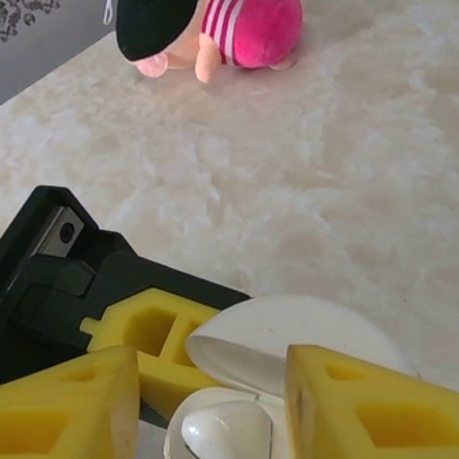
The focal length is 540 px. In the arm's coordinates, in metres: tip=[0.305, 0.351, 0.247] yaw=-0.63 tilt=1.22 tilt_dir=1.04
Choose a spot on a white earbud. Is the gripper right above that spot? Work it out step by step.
White earbud: pixel (228, 434)
Where the gripper would land: (238, 406)
Error right in the image ≈ -0.002 m
Error up in the image ≈ -0.004 m
Image right, in the arm's axes = (cos(yaw), sin(yaw)) = (cos(-0.63), sin(-0.63)) = (0.808, -0.589)
Image up, in the arm's axes = (-sin(yaw), cos(yaw)) = (0.589, 0.808)
Move = error right × image right + error up × image up = -0.002 × (0.808, -0.589) + (-0.004) × (0.589, 0.808) = (-0.004, -0.002) m
Goal = tip + move = (0.305, 0.351) + (-0.004, -0.002) = (0.301, 0.349) m
Length of the move = √((-0.004)² + (-0.002)²) = 0.004 m
Lined up (within 0.02 m)? 0.004 < 0.02, so yes
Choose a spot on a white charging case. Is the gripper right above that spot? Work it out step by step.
White charging case: pixel (241, 348)
Where the gripper would land: (238, 406)
Error right in the image ≈ 0.004 m
Error up in the image ≈ 0.007 m
Image right, in the arm's axes = (cos(yaw), sin(yaw)) = (cos(-0.63), sin(-0.63)) = (0.808, -0.589)
Image up, in the arm's axes = (-sin(yaw), cos(yaw)) = (0.589, 0.808)
Move = error right × image right + error up × image up = 0.004 × (0.808, -0.589) + 0.007 × (0.589, 0.808) = (0.007, 0.003) m
Goal = tip + move = (0.305, 0.351) + (0.007, 0.003) = (0.312, 0.354) m
Length of the move = √(0.007² + 0.003²) = 0.008 m
Lined up (within 0.02 m)? 0.008 < 0.02, so yes
